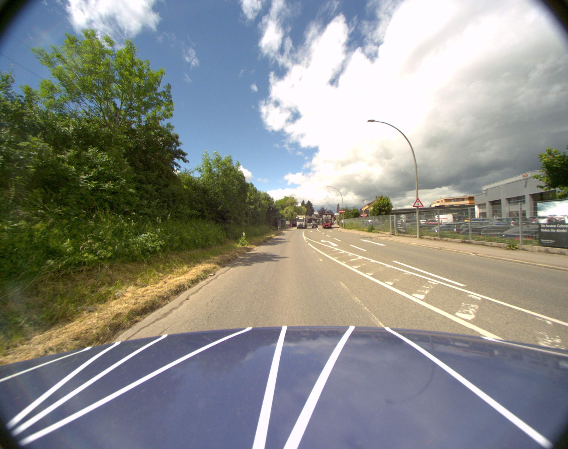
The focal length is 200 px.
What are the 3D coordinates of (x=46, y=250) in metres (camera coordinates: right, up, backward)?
(-4.83, -0.49, -4.04)

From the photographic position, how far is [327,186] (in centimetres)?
4699

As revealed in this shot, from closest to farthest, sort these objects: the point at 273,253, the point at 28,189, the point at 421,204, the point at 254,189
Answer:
the point at 28,189 → the point at 273,253 → the point at 421,204 → the point at 254,189

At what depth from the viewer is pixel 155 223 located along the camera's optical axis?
825cm

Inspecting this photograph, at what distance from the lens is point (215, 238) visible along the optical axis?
11.9 metres

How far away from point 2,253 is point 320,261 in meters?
8.27

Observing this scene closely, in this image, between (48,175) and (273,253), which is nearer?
(48,175)

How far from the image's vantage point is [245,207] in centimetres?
2154

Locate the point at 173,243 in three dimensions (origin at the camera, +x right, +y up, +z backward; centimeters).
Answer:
(-435, -65, -775)

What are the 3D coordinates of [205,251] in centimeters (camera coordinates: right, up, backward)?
(-406, -127, -1023)

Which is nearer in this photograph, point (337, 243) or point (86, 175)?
point (86, 175)

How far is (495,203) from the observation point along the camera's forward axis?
34160 millimetres

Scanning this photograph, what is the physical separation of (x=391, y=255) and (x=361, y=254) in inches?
54.9

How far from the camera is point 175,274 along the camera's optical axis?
617cm

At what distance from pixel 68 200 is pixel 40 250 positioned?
1.72 meters

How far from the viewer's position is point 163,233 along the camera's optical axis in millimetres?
7947

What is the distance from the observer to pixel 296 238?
22.8m

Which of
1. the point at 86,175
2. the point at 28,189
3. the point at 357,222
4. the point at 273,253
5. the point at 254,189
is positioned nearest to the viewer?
the point at 28,189

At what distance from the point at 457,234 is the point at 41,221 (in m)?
17.8

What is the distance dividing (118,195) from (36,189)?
183cm

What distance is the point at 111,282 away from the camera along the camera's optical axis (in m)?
4.70

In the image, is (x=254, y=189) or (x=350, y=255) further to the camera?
(x=254, y=189)

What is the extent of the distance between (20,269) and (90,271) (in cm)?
114
